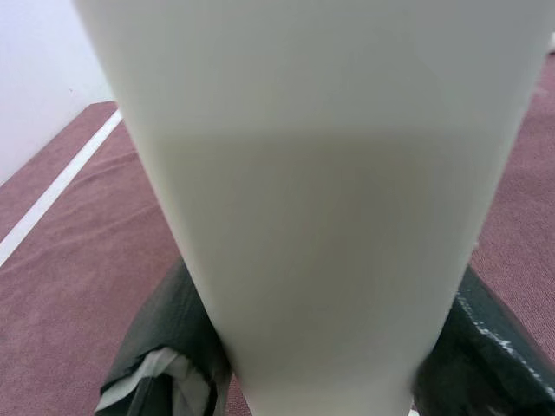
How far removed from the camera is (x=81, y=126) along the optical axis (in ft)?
1.882

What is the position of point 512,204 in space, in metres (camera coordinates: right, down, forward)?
(0.169, -0.001, 0.263)

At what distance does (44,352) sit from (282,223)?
0.853ft

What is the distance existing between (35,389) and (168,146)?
0.245m

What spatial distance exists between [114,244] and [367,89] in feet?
1.038

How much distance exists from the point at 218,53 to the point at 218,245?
32 millimetres

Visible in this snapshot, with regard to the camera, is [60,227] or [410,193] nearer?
[410,193]

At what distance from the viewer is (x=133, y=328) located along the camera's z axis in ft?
0.202

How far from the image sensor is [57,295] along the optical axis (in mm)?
280

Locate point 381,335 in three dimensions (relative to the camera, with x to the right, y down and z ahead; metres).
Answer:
(0.016, 0.022, 0.058)

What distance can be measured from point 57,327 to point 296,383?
0.842 feet

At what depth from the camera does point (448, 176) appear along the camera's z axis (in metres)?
0.056

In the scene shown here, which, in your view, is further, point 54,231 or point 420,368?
point 54,231

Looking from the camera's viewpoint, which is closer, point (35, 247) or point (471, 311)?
point (471, 311)

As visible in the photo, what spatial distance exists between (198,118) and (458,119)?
3.8 centimetres

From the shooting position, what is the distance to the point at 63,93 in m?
0.585

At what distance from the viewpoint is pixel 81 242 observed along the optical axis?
12.98 inches

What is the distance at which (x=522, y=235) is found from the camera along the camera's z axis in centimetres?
23.9

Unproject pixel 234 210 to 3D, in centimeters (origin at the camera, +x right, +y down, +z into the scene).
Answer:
(-0.8, 0.1, 6.1)

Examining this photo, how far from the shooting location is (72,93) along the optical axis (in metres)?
0.607

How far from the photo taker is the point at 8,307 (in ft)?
0.920
